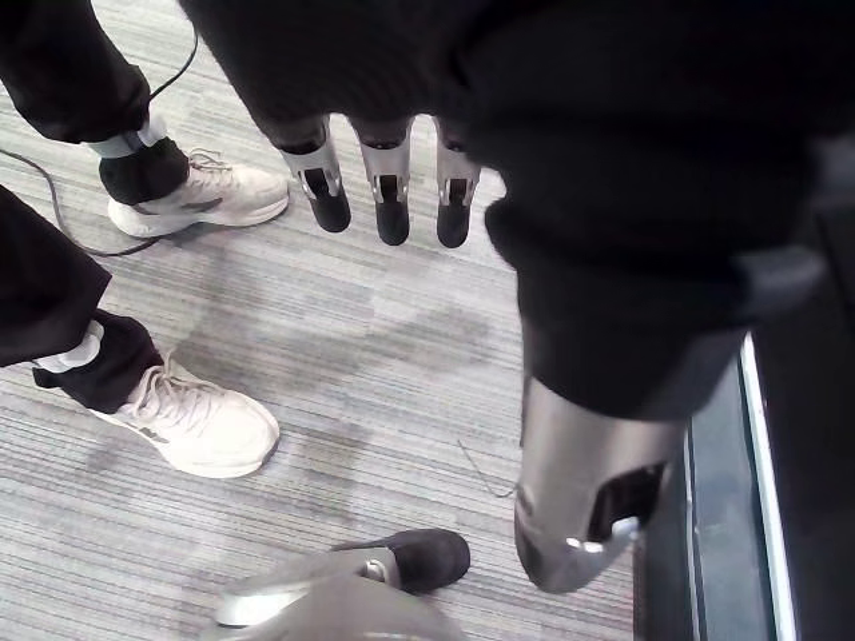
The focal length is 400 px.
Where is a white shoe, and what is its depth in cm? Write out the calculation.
Position in the image: (227, 194)
Edge pixels: (192, 153), (200, 220)
Size in pixels = √((200 − 192)² + (220 − 153)²) = 67 px
True size ≈ 10.6 cm
Distance = focal length × true size / size in pixels = 400 × 10.6 / 67 = 63.3 cm
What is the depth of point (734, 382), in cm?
55.1
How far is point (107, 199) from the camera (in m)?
0.657
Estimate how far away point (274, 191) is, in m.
0.691
